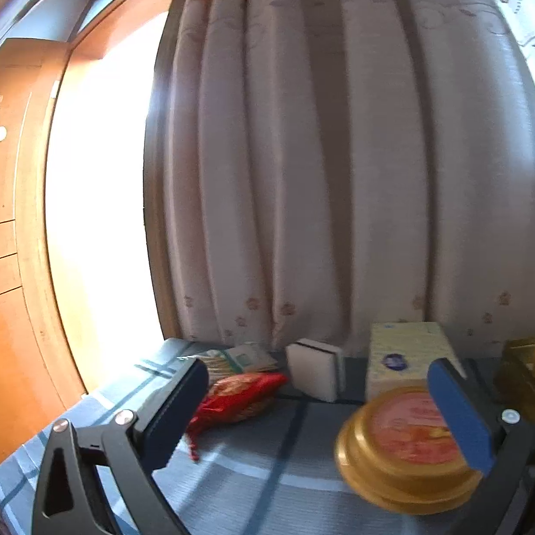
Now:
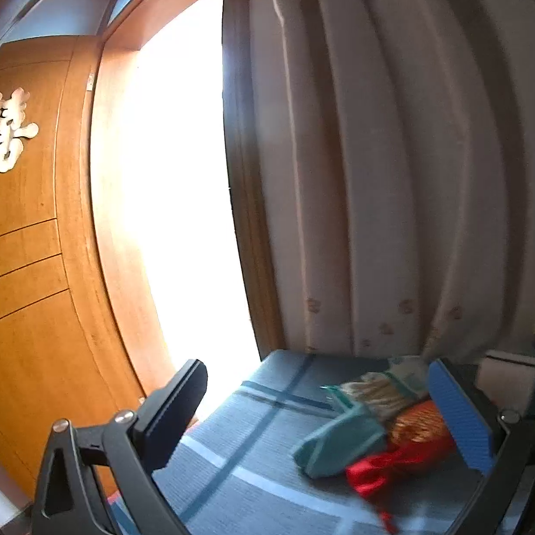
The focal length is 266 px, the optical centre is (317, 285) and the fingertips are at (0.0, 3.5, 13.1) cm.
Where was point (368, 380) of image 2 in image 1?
[209, 355]
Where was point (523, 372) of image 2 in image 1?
[319, 357]
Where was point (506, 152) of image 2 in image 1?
[332, 174]
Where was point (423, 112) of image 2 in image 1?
[264, 145]
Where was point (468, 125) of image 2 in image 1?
[282, 157]
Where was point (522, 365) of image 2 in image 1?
[321, 352]
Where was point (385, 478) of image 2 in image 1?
[196, 419]
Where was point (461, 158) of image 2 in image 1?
[276, 183]
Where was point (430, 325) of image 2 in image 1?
[272, 319]
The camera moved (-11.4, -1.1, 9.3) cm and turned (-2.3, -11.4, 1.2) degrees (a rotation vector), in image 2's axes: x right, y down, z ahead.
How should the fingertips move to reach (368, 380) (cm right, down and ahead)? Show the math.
Same point in image 1: (209, 355)
Lens distortion: too large to triangulate
Estimated depth ~ 22.5 cm
Right of the camera ~ 4.6 cm
Down from the camera ~ 8.6 cm
Offset = (right, down, depth) - fingertips = (4.6, 8.6, 22.5) - (0.0, 3.5, 13.1) = (4.6, 5.1, 9.4) cm
Is that point where the fingertips would close? no
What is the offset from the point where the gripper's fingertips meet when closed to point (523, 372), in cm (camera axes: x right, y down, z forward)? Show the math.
Same point in image 1: (319, 357)
Lens distortion: too large to triangulate
Estimated depth ~ 16.1 cm
Right of the camera ~ 16.9 cm
Down from the camera ~ 7.2 cm
Offset = (right, down, depth) - fingertips = (16.9, 7.2, 16.1) - (0.0, 3.5, 13.1) = (16.9, 3.7, 3.0) cm
Is that point where the fingertips would close? no
